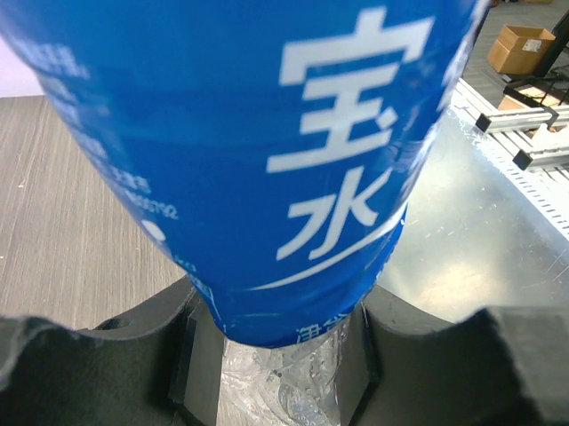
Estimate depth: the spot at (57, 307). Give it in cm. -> about 38.1 cm
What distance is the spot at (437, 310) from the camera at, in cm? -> about 41.8 cm
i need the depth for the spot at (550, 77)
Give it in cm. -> about 298.1 cm
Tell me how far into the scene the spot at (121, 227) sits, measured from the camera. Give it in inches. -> about 18.2 in
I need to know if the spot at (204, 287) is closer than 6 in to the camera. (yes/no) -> yes
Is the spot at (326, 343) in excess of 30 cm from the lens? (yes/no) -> no
